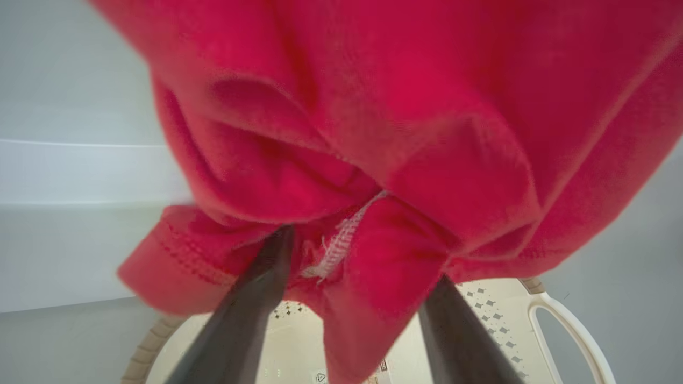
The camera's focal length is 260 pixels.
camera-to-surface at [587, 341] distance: 159 millimetres
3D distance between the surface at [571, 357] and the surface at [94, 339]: 626 millimetres
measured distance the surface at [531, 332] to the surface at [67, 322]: 424 millimetres
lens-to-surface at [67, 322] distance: 239 millimetres
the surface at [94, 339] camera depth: 240 millimetres
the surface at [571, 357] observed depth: 376 millimetres
